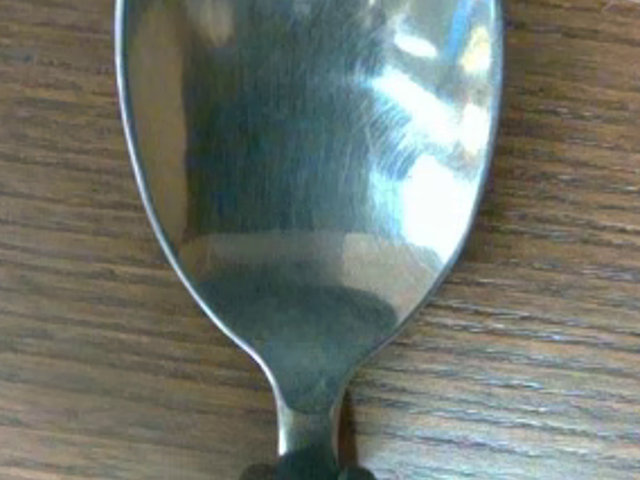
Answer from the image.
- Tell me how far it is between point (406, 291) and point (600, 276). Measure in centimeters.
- 2.7cm.
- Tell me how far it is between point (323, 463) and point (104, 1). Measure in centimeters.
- 6.5cm.
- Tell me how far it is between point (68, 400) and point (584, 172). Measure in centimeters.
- 7.5cm.
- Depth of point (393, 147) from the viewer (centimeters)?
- 8.4cm.
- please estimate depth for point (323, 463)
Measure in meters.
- 0.096m.
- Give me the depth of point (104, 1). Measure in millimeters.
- 90mm.
